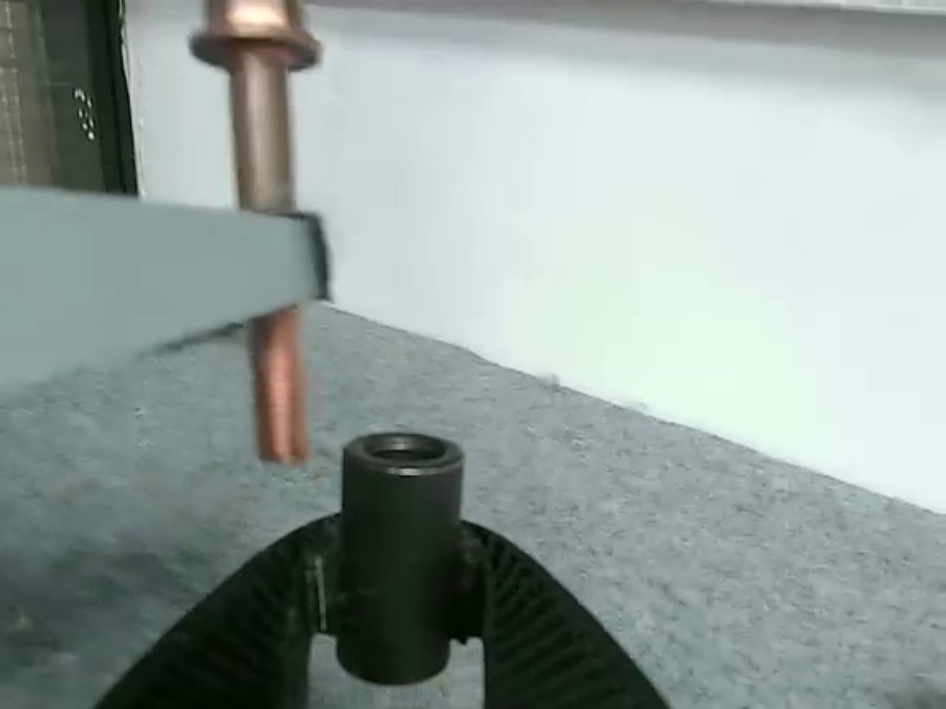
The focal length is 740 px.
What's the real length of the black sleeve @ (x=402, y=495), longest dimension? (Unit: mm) roughly 40 millimeters
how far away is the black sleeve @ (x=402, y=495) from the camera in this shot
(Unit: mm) roughly 109 millimeters
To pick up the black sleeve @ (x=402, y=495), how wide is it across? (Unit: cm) roughly 2.0 centimeters
